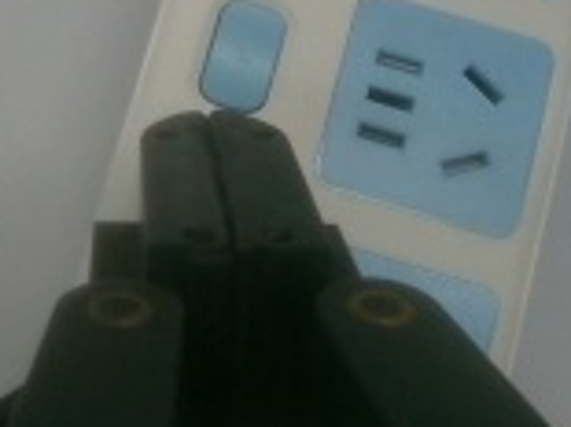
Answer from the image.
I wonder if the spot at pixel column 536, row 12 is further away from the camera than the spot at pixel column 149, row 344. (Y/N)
Y

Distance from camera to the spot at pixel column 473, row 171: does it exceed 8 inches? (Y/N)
N

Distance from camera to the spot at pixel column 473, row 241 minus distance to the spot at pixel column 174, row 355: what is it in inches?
around 2.9 inches

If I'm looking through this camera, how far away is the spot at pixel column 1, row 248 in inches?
around 6.0 inches

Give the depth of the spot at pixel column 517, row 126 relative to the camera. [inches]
around 5.6 inches

